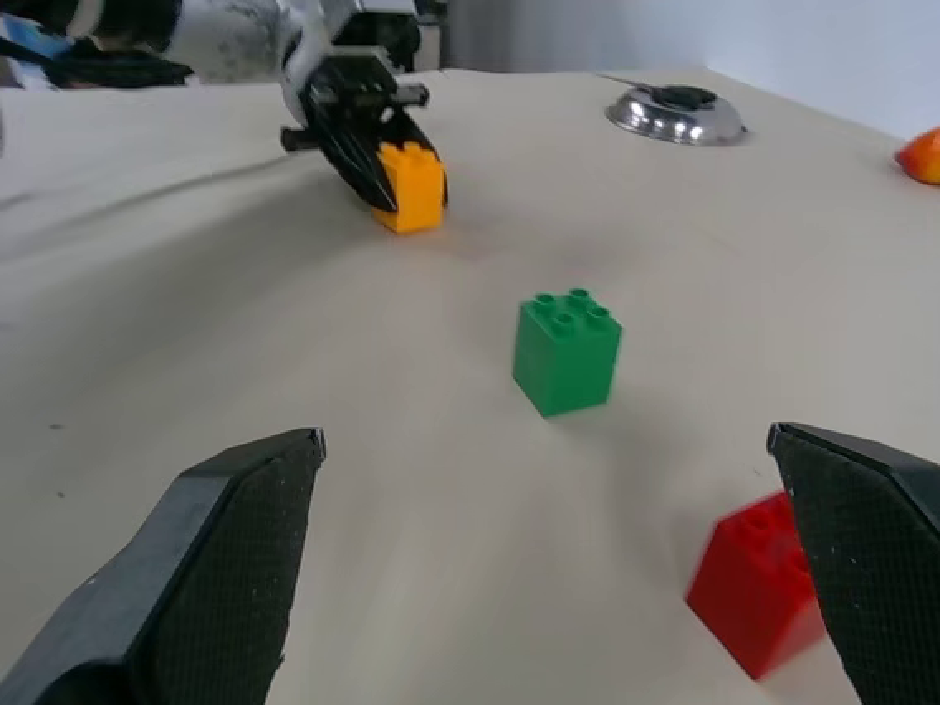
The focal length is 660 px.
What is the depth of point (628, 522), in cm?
21.9
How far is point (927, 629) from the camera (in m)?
0.07
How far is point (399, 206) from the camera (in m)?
0.38
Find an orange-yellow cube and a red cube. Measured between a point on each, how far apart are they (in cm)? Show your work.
Orange-yellow cube: at (414, 166), depth ≈ 37.2 cm
Red cube: at (752, 591), depth ≈ 17.3 cm
Difference across the image ≈ 21.9 cm
Depth difference = 37.2 - 17.3 = 19.9 cm
Distance = sqrt(difference across the image^2 + depth difference^2) = sqrt(21.9^2 + 19.9^2) = 29.6 cm
